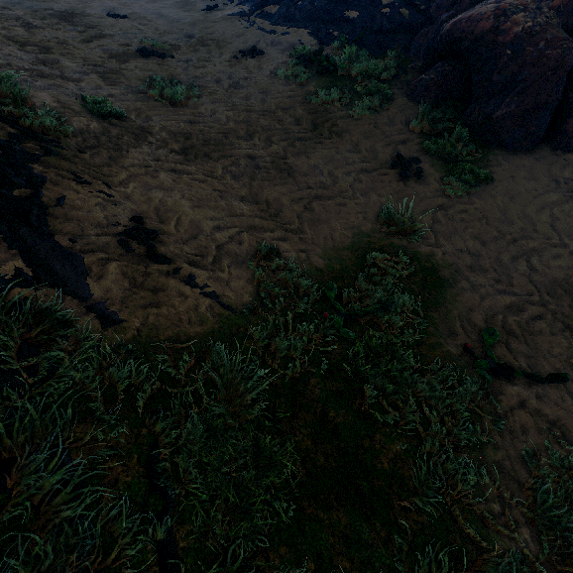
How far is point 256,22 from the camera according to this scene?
10.1m

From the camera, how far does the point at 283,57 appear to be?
8.46 m

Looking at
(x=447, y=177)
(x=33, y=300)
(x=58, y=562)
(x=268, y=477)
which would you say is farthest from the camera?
(x=447, y=177)

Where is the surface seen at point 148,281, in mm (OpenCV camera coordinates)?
(-1017, -45, 2368)

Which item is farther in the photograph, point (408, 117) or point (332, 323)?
point (408, 117)

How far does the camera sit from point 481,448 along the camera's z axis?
240 centimetres

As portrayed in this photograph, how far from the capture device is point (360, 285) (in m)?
3.36

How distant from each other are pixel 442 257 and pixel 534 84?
4.21 meters

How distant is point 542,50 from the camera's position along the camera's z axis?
5.32 m

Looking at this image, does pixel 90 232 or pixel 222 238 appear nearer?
pixel 90 232

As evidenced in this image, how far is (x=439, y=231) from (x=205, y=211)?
3.28m

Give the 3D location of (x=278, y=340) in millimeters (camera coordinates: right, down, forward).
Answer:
(-62, 402, 2396)

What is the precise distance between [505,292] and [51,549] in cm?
452

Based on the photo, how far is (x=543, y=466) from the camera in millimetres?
2411

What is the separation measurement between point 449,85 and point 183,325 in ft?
25.3

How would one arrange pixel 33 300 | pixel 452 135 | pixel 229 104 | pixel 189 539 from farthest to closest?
pixel 229 104, pixel 452 135, pixel 33 300, pixel 189 539

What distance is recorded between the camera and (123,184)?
331 cm

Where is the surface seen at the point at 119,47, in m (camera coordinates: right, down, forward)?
(-3.98, -5.72, 7.56)

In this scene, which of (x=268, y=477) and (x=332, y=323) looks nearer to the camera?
(x=268, y=477)

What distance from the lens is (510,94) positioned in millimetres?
5641

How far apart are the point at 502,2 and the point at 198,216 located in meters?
7.25

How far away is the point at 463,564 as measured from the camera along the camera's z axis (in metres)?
1.78

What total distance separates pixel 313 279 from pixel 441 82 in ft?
20.8
